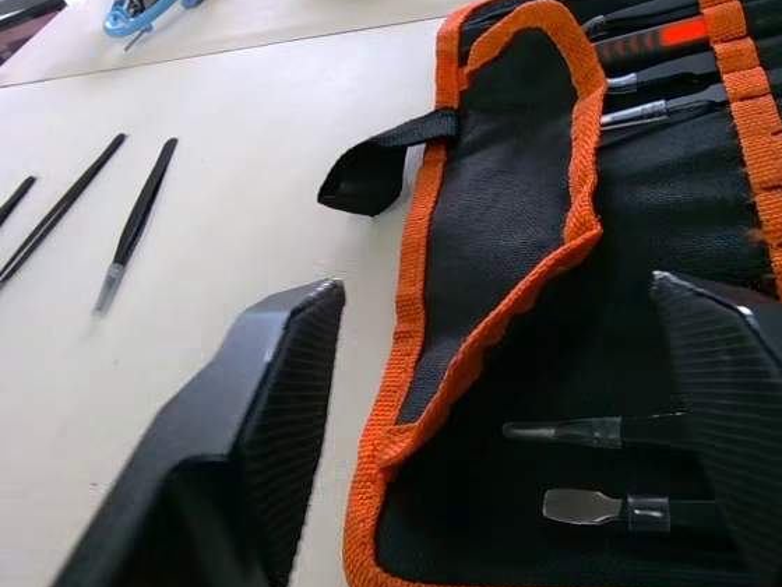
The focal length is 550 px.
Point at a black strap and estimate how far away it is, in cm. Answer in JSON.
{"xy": [376, 162], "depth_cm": 18.4}
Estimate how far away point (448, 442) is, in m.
0.128
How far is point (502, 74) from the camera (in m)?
0.184
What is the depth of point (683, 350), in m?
0.100
